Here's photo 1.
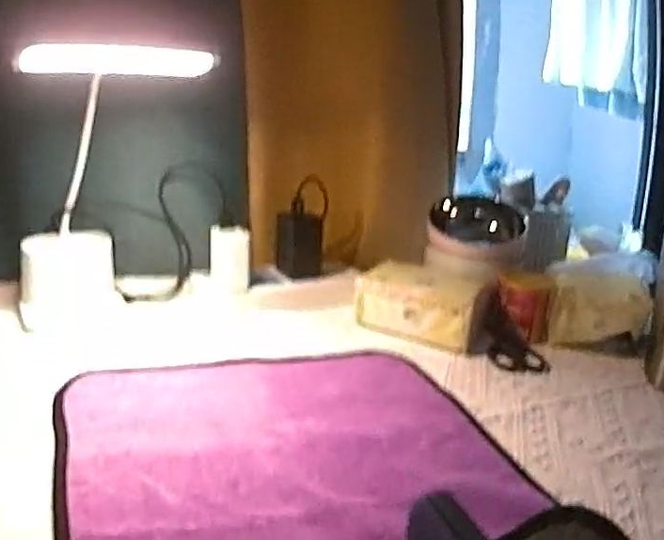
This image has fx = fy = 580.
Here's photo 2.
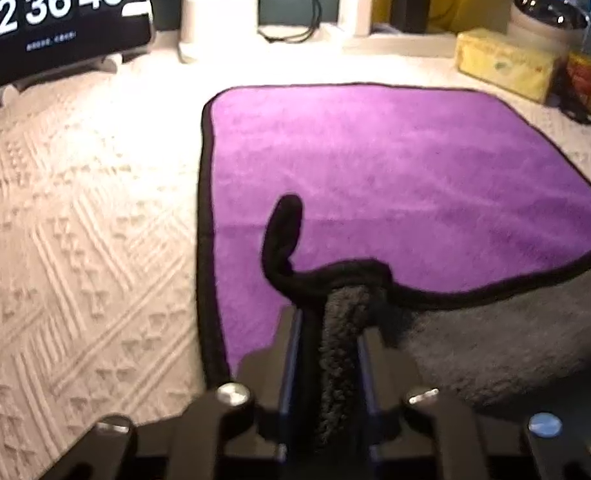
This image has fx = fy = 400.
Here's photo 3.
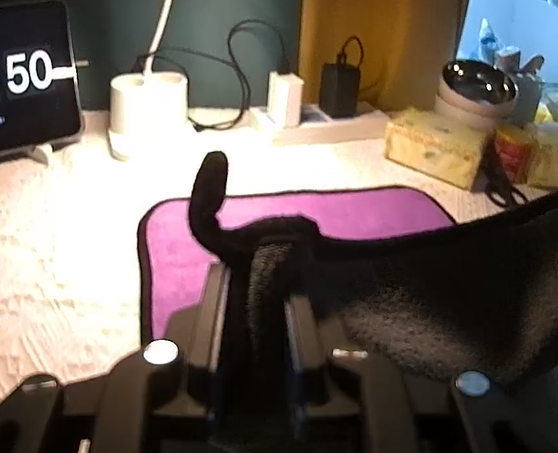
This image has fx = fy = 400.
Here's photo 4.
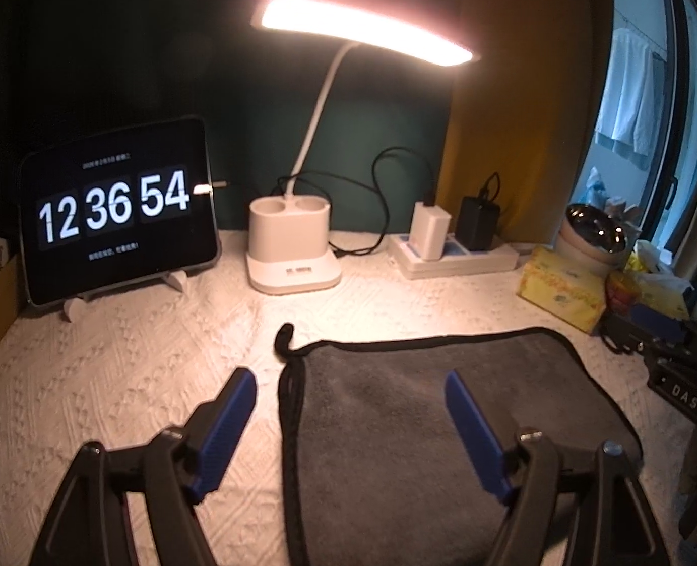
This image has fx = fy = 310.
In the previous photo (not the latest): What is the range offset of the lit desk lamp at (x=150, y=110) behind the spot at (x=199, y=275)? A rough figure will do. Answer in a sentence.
Behind the spot at (x=199, y=275), at a greater camera distance, sits the lit desk lamp at (x=150, y=110), by 5 inches.
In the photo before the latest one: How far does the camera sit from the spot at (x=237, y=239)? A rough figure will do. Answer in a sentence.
Judging by eye, the spot at (x=237, y=239) is 5 inches from the camera.
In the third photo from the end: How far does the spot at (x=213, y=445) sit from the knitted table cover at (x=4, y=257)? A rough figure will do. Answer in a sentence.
The distance from the knitted table cover at (x=4, y=257) to the spot at (x=213, y=445) is 8 inches.
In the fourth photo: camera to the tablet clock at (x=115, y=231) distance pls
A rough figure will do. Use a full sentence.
The camera's distance to the tablet clock at (x=115, y=231) comes out to 10 inches.
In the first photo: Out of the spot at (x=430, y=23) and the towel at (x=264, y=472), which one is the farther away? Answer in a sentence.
Comparing how far the spot at (x=430, y=23) and the towel at (x=264, y=472) are from the camera, the farther is the spot at (x=430, y=23).
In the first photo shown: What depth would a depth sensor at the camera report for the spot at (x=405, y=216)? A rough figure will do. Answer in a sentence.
The camera sees the spot at (x=405, y=216) at a depth of 28 inches.
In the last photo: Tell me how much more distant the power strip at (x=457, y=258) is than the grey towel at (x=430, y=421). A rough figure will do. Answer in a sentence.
The power strip at (x=457, y=258) sits deeper in the scene than the grey towel at (x=430, y=421), by 7 inches.
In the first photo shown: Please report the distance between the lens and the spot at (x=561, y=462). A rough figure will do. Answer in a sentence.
From the lens, the spot at (x=561, y=462) is about 15 inches away.
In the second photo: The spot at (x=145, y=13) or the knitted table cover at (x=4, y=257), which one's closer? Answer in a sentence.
Comparing the knitted table cover at (x=4, y=257) with the spot at (x=145, y=13), the nearer to the camera is the knitted table cover at (x=4, y=257).
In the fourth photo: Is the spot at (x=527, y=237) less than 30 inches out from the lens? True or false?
True.
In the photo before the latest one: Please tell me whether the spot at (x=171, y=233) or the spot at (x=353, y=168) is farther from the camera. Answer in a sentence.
Comparing the spot at (x=171, y=233) with the spot at (x=353, y=168), the object at greater depth is the spot at (x=353, y=168).
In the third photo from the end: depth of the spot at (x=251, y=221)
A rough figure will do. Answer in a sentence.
The spot at (x=251, y=221) appears at a camera distance of 8 inches.
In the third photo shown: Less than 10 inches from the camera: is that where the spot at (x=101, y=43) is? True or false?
False.
